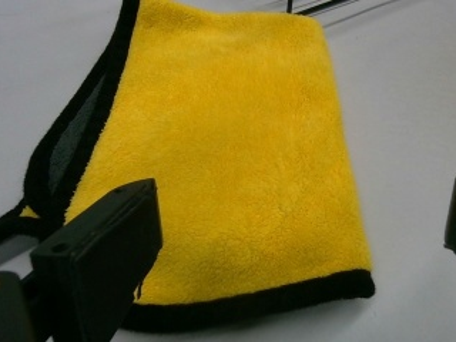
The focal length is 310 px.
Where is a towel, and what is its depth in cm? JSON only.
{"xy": [203, 110], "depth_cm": 19.4}
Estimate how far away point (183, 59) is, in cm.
22.0
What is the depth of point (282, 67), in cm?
22.7
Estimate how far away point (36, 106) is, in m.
0.19
